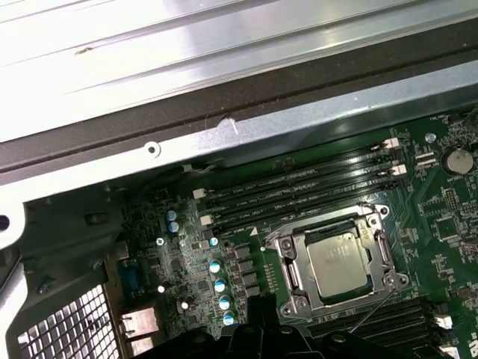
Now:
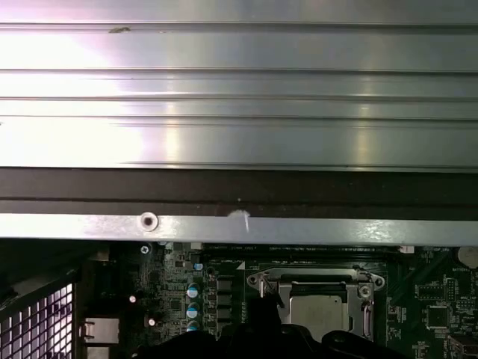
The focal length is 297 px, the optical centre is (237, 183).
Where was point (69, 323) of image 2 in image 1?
[108, 322]
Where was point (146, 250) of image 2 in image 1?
[161, 242]
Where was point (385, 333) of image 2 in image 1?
[403, 256]
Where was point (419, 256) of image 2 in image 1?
[413, 177]
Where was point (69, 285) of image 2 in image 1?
[99, 286]
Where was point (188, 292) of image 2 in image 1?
[211, 268]
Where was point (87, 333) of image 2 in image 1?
[127, 328]
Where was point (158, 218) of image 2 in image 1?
[159, 144]
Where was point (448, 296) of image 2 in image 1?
[450, 206]
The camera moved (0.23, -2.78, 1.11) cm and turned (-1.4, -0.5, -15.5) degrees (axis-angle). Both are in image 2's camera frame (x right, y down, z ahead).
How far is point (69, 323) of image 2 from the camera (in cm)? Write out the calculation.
Same point in image 1: (108, 322)
Lens distortion: small
With the camera's turn undone = (108, 322) rotated by (1.4, 0.5, 15.5) degrees = (81, 274)
Shift in y = 274 - 323 = -49 px
Pixels from centre = 274 - 183 = 91 px
Depth = (focal length * move down - pixels from centre * move ahead) / shift = (297 * (-2.78) - 91 * 1.11) / (-49) = (-825.66 - 101.01) / (-49) = -926.67 / (-49) = 18.9 cm
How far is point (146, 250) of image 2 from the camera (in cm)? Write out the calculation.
Same point in image 1: (161, 242)
Lens distortion: small
With the camera's turn undone = (161, 242) rotated by (1.4, 0.5, 15.5) degrees = (152, 213)
Shift in y = 213 - 250 = -37 px
Pixels from centre = 213 - 183 = 30 px
Depth = (focal length * move down - pixels from centre * move ahead) / shift = (297 * (-2.78) - 30 * 1.11) / (-37) = (-825.66 - 33.3) / (-37) = -858.96 / (-37) = 23.2 cm
